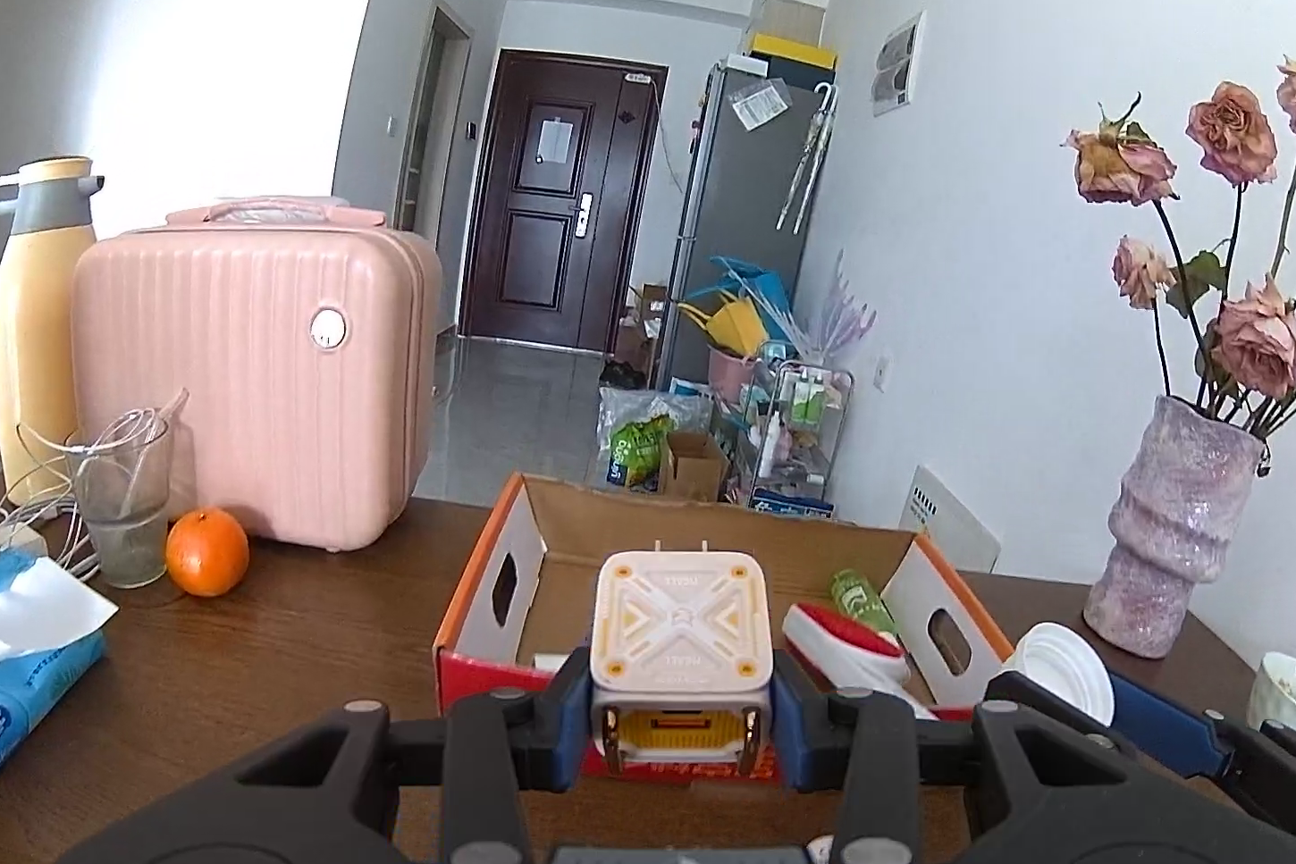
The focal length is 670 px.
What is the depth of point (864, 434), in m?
1.91
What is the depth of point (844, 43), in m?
2.49
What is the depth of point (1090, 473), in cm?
93.1
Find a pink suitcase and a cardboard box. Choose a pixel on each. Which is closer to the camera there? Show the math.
Pink suitcase: at (292, 333), depth ≈ 37.8 cm
Cardboard box: at (694, 466), depth ≈ 227.5 cm
Comparison: 37.8 < 227.5
Closer: pink suitcase
